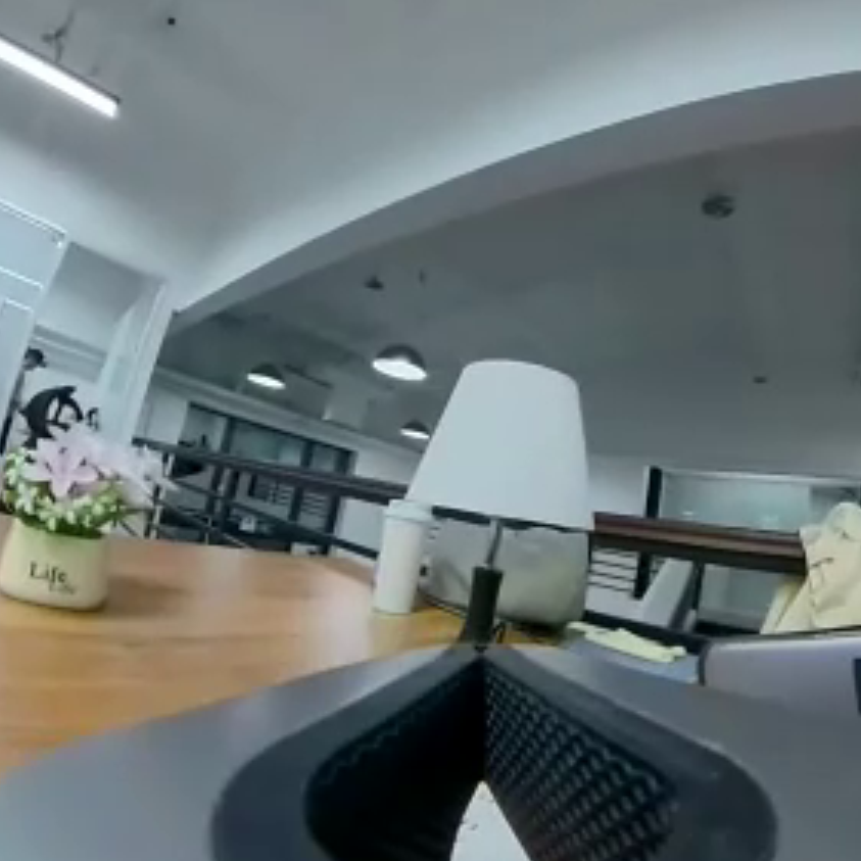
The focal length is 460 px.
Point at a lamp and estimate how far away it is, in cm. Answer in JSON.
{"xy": [507, 451], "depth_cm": 45.0}
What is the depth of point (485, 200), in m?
1.739
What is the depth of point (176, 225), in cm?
335.2
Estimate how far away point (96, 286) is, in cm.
315.4
